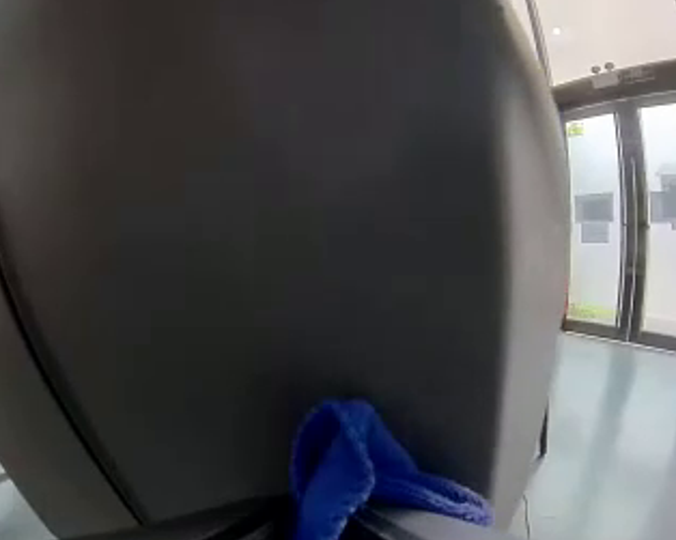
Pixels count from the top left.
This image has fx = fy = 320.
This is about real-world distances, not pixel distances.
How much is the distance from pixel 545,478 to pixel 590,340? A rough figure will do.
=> 9 ft
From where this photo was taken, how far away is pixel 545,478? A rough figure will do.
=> 3 ft
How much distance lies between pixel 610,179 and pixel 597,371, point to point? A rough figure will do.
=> 7 ft
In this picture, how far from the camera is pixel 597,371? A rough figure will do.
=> 7 ft
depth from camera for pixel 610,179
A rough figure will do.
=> 10 ft
